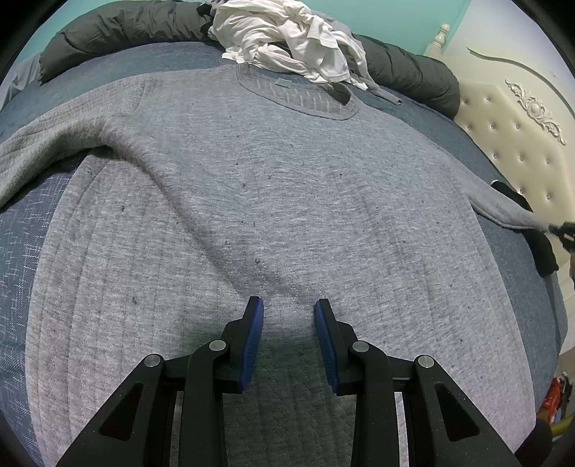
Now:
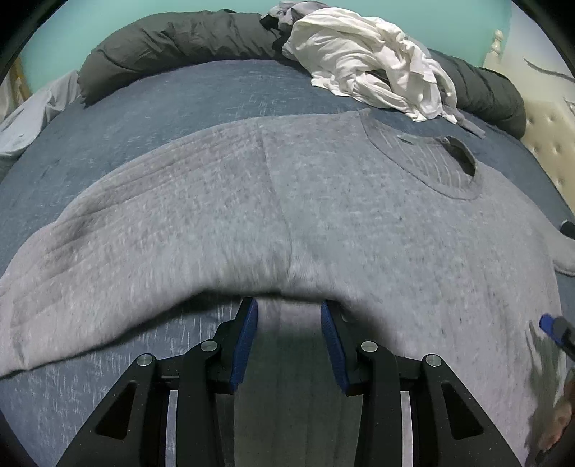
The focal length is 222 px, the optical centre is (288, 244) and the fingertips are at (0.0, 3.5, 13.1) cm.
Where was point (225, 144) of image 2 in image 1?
[120, 89]
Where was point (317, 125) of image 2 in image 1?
[195, 75]
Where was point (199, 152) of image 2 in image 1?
[102, 95]
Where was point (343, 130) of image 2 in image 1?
[216, 77]
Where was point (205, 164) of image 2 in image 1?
[103, 102]
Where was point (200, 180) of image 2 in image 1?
[96, 110]
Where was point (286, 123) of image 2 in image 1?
[169, 75]
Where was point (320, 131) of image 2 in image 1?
[196, 79]
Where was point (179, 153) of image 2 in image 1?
[90, 98]
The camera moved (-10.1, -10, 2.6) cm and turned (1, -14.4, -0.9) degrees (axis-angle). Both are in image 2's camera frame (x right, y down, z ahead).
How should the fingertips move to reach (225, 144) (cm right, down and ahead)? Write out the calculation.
In image 1: (120, 89)
Lens distortion: too large to triangulate
Depth by eye ≈ 18.9 cm
Right of the camera ≈ -6.0 cm
Down from the camera ≈ -9.5 cm
From the fingertips = (right, down, depth) − fingertips = (-6.0, -9.5, 18.9) − (0.0, 3.5, 13.1) = (-6.0, -13.0, 5.8) cm
Would the fingertips close on that exact spot? no
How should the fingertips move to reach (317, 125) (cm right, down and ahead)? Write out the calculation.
In image 1: (195, 75)
Lens distortion: too large to triangulate
Depth by eye ≈ 22.7 cm
Right of the camera ≈ 3.3 cm
Down from the camera ≈ -13.7 cm
From the fingertips = (right, down, depth) − fingertips = (3.3, -13.7, 22.7) − (0.0, 3.5, 13.1) = (3.3, -17.2, 9.6) cm
Would the fingertips close on that exact spot? no
